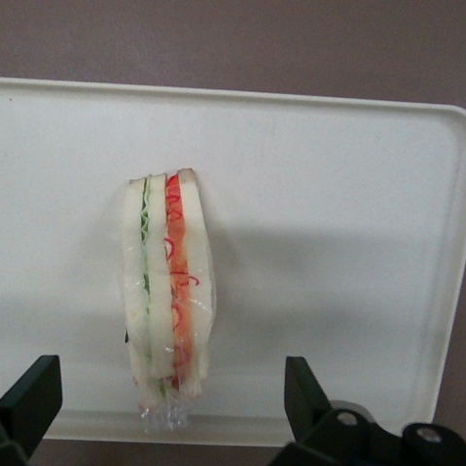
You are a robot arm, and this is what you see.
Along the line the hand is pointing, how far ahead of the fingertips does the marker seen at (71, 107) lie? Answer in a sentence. This image doesn't seem to have a marker in it.
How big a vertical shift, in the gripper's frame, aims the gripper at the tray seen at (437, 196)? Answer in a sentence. You need 6.5 cm up.
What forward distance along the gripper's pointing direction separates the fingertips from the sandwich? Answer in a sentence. I'd say 5.8 cm.
